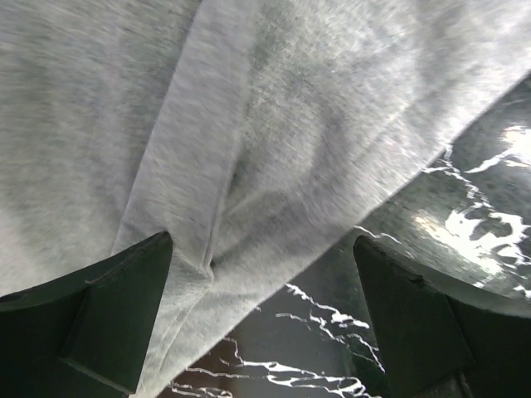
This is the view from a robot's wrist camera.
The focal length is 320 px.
* **the grey cloth at (246, 128) sideways correction:** left 0.6 cm
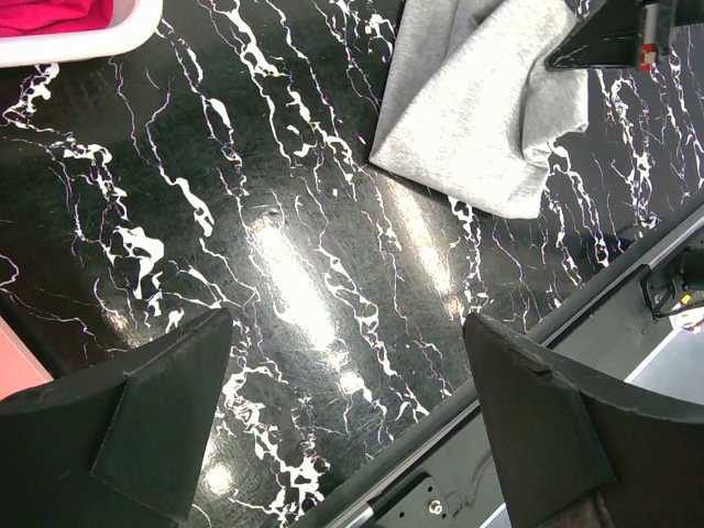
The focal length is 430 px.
* **the cloth at (473, 114) sideways correction:** right 12.1 cm
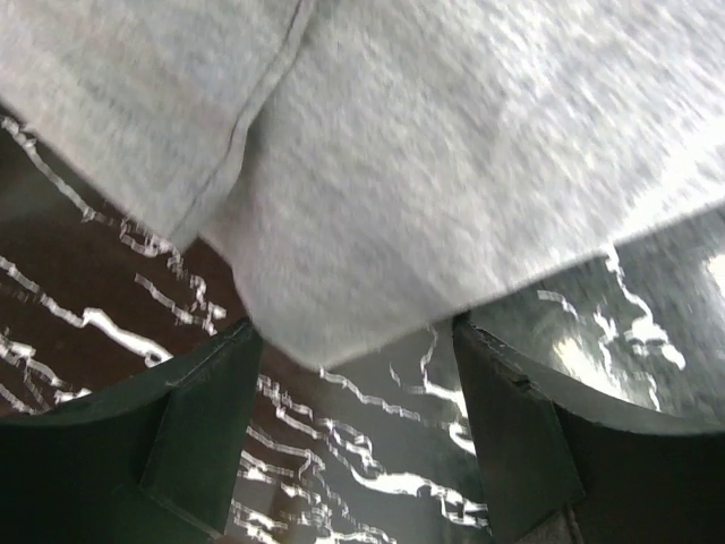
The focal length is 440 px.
* **the grey cloth at (389, 163) sideways correction:** right 0.9 cm
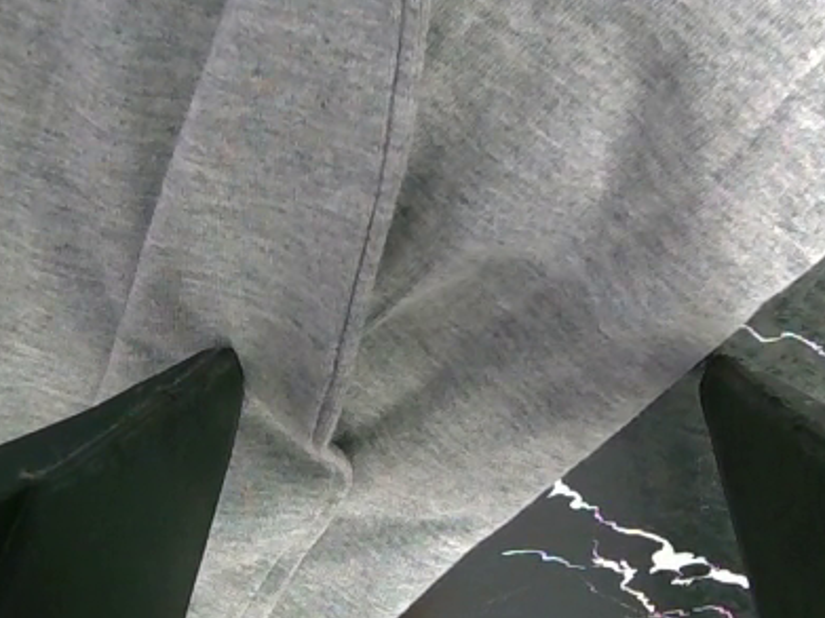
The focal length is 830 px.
* **the grey cloth at (178, 68) sideways correction:** left 4.3 cm
